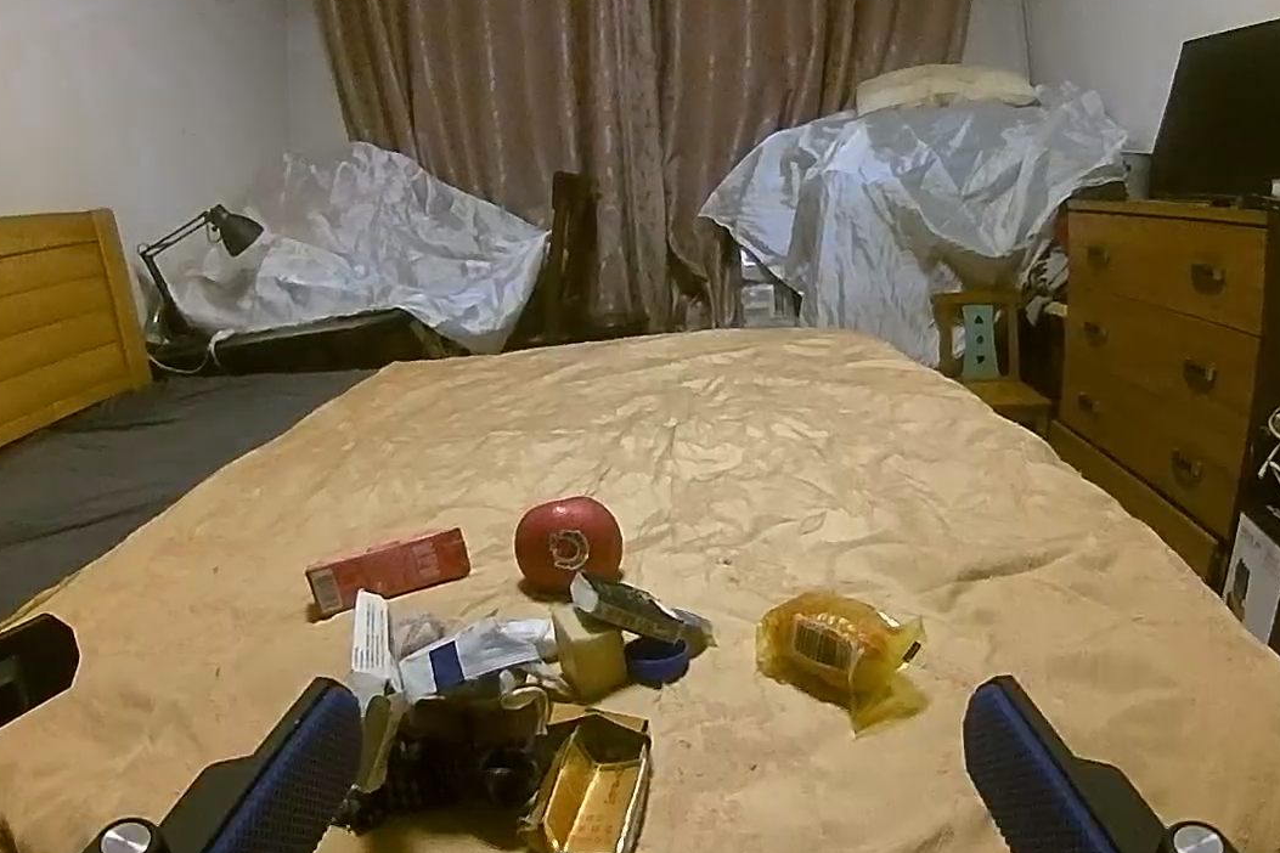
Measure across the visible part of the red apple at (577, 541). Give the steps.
Actual span ≈ 8.1 cm
Endpoints: (517, 560), (619, 529)
Apparent span = √((619 − 517)² + (560 − 529)²) = 107 px
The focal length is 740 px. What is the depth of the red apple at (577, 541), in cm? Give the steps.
Distance from the camera = focal length × actual span ÷ apparent span = 740 × 8.1 ÷ 107 = 56.0 cm
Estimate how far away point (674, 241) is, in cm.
272.2
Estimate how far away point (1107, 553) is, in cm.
51.3
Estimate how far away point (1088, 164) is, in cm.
178.9
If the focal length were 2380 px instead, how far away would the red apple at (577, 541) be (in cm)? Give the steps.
Distance from the camera = focal length × actual span ÷ apparent span = 2380 × 8.1 ÷ 107 = 180.2 cm
